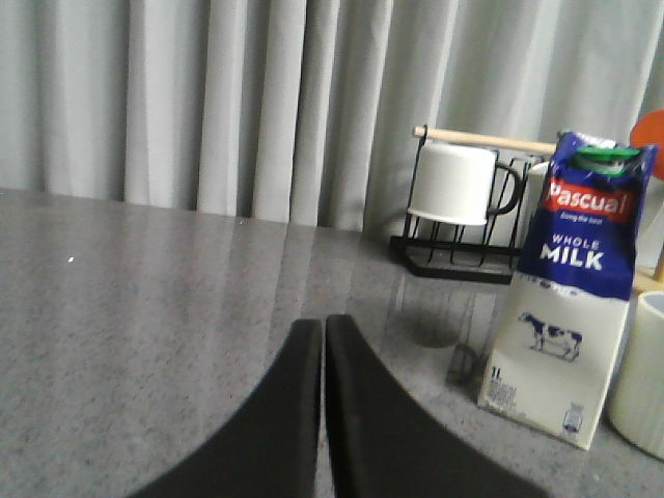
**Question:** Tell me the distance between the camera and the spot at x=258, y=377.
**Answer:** 367 mm

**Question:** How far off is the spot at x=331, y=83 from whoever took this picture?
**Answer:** 756 mm

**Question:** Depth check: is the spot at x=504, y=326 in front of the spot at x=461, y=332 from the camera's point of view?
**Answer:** yes

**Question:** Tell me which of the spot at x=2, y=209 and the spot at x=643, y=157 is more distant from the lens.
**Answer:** the spot at x=2, y=209

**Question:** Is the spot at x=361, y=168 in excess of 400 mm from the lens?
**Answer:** yes

